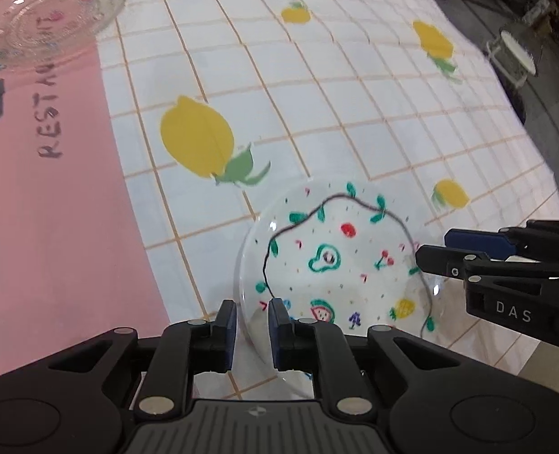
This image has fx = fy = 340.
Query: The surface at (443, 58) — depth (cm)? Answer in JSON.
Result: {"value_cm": 37}
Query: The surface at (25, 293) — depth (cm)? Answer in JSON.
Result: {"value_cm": 15}
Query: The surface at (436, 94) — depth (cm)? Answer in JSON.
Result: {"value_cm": 33}
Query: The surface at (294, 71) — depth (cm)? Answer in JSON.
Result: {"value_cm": 27}
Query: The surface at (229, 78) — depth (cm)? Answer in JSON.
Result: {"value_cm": 24}
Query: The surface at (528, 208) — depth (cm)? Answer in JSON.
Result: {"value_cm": 33}
